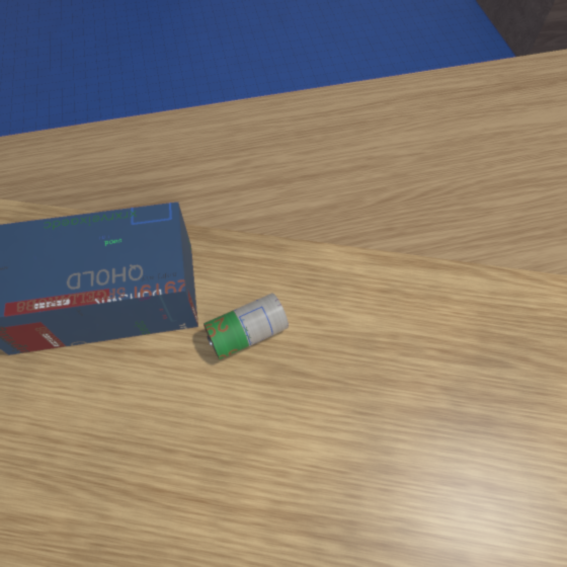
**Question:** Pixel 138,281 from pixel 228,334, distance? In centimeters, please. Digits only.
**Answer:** 6

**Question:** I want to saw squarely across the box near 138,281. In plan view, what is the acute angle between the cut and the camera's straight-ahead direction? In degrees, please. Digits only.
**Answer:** 9

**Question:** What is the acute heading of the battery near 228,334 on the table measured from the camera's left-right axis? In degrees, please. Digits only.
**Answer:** 27

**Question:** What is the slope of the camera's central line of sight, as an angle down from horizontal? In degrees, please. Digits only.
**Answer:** 61

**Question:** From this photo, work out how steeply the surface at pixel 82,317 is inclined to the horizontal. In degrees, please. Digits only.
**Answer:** 90

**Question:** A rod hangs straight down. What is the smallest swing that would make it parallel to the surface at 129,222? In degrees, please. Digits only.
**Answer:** 90

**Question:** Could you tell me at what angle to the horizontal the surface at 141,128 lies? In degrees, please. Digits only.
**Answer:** 0

